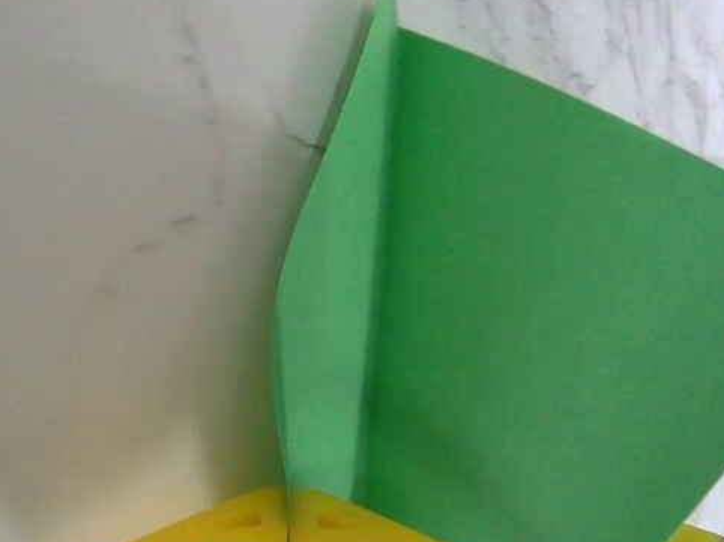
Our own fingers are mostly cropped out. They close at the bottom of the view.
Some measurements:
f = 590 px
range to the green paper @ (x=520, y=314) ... 9.1 centimetres
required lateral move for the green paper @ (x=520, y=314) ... right
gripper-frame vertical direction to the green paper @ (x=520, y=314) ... up
